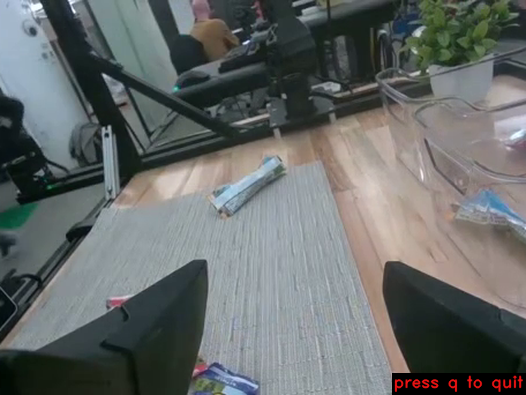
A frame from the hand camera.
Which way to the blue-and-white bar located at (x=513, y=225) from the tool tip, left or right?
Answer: right
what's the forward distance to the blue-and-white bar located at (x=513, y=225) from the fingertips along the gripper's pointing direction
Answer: 17.3 cm
